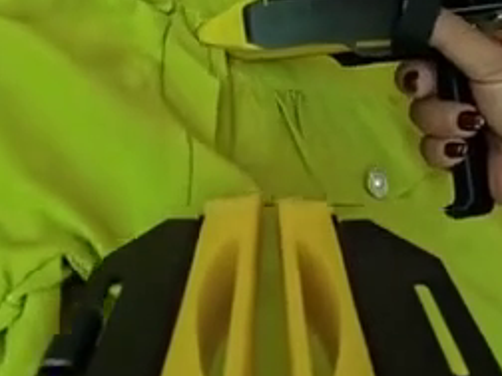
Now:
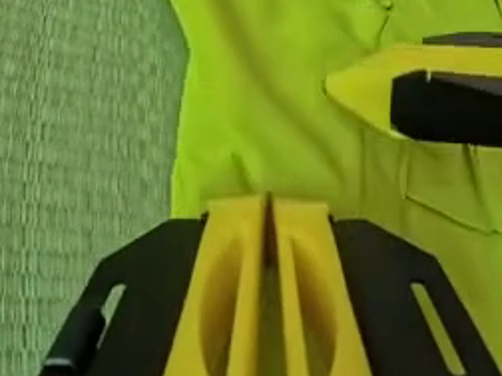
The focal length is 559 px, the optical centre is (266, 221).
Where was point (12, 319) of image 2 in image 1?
out of view
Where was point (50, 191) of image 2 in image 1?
out of view
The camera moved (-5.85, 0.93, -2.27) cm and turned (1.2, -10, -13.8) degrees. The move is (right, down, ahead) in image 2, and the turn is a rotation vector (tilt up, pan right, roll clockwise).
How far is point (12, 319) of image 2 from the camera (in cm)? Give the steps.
Same point in image 1: out of view, so can't triangulate
Estimated depth ≈ 20.2 cm
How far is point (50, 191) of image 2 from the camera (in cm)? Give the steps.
Same point in image 1: out of view, so can't triangulate
Estimated depth ≈ 23.1 cm
